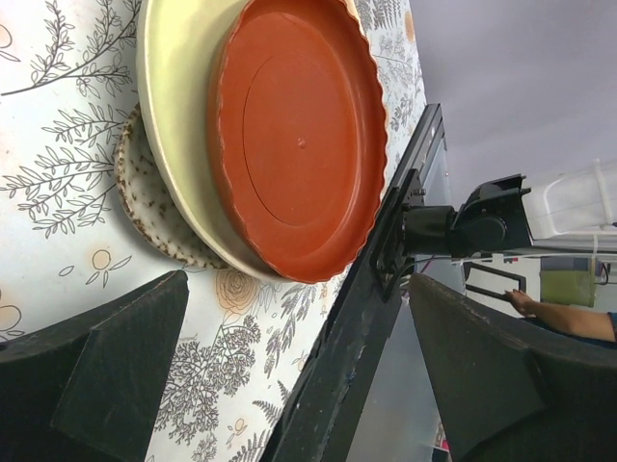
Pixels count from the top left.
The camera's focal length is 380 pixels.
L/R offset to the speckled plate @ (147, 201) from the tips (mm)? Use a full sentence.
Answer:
The sideways correction needed to align the end effector with the speckled plate @ (147, 201) is 68 millimeters left.
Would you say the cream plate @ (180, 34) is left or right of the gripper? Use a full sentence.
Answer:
With respect to the fingers, the cream plate @ (180, 34) is located on the left.
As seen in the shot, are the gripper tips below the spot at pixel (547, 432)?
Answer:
No.
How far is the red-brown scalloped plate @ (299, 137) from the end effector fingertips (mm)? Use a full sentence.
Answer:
The straight-line distance between the gripper tips and the red-brown scalloped plate @ (299, 137) is 116 millimeters.
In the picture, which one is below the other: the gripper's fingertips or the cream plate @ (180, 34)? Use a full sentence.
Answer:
The gripper's fingertips appear below the cream plate @ (180, 34) in the picture.
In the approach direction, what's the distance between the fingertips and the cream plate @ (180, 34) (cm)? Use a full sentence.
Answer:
Moving straight along its axis, the tool tip reaches the level of the cream plate @ (180, 34) after 9.0 centimeters.
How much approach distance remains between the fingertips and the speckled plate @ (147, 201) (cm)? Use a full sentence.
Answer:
For the fingertips to be even with the speckled plate @ (147, 201), the arm must advance 3.8 centimeters.
